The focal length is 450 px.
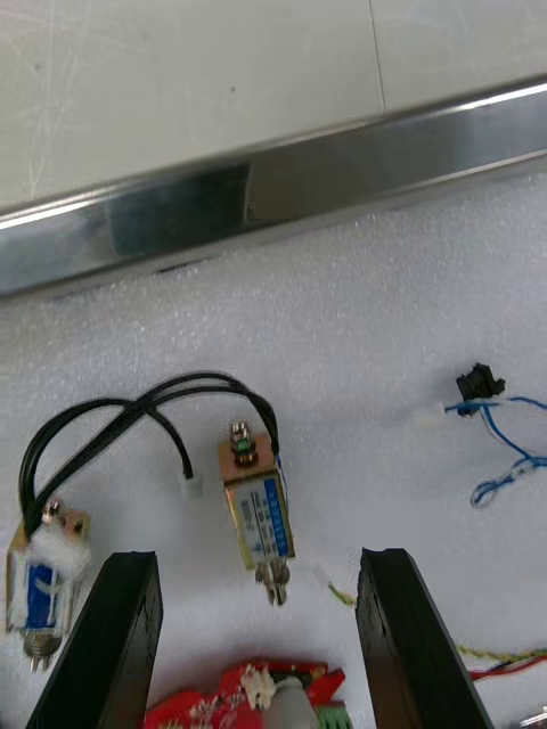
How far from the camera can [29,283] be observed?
0.07 metres

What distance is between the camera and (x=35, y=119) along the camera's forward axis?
0.285 ft

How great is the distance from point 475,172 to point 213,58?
0.183 ft

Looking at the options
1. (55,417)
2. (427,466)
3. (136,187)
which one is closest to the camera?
(136,187)

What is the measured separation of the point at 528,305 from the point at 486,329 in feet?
0.04

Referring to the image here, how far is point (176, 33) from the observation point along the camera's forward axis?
86 millimetres

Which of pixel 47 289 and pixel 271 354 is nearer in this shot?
pixel 47 289

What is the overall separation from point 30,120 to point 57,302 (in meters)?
0.04

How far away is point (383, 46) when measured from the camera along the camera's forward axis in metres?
0.09

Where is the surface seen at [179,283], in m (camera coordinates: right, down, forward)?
(-0.018, -0.016, 0.100)

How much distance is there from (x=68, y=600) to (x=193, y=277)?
3.36 inches

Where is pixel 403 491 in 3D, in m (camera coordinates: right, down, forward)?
(0.042, 0.042, 0.134)

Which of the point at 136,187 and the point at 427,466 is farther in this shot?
the point at 427,466

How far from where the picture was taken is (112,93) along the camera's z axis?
88mm

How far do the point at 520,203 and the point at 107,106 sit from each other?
0.10 meters

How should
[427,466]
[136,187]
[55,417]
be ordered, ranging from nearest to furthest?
1. [136,187]
2. [55,417]
3. [427,466]

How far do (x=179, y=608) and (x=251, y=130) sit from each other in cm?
13.4

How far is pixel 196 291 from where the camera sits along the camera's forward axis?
0.10 m

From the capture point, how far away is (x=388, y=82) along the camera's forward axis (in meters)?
0.10

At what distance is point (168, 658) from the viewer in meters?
0.14

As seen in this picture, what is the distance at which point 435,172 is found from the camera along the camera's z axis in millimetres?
73

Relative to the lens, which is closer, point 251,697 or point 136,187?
point 136,187

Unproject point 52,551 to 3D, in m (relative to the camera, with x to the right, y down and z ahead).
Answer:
(-0.049, 0.047, 0.104)
